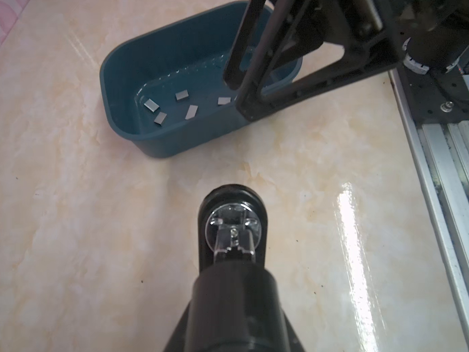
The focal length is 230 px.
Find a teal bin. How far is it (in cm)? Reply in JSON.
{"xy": [174, 59], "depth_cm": 35.2}
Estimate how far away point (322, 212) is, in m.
0.263
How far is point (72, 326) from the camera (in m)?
0.243
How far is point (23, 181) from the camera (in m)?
0.323
